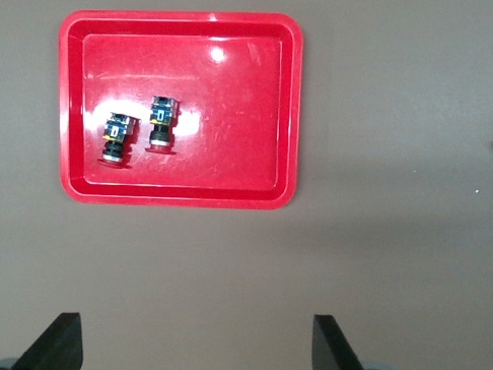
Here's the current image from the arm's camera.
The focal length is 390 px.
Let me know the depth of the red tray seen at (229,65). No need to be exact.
0.56 m
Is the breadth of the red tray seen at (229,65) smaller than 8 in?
no
